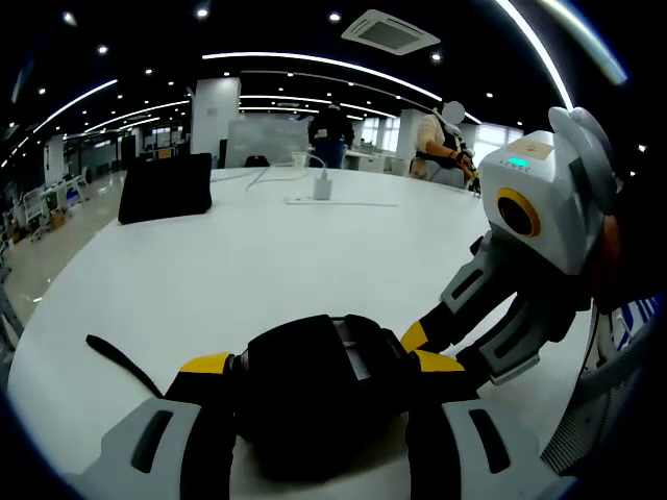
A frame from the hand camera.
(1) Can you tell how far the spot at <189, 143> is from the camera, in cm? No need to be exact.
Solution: about 373 cm
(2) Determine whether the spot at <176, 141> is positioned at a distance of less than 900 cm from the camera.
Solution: yes
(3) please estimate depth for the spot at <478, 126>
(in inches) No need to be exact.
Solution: about 158 in
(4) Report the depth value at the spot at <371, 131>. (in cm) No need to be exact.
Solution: about 523 cm
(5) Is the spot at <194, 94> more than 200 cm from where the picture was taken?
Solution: yes
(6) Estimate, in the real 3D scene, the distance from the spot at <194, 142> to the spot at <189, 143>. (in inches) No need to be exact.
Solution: about 10 in
